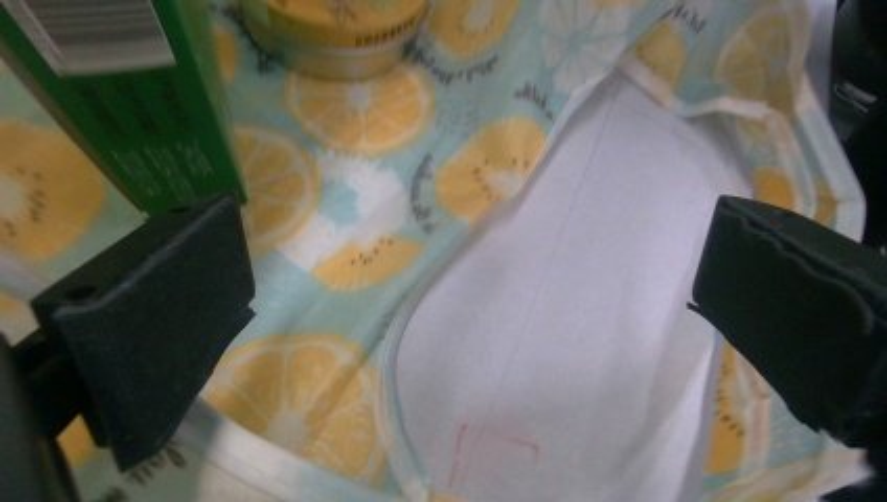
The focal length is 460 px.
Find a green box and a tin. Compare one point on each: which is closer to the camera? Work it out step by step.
Green box: at (128, 107), depth ≈ 9.4 cm
Tin: at (337, 32), depth ≈ 15.1 cm
Depths: 9.4 < 15.1
Closer to the camera: green box
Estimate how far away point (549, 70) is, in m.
0.158
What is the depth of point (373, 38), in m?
0.156
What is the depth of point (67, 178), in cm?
13.0
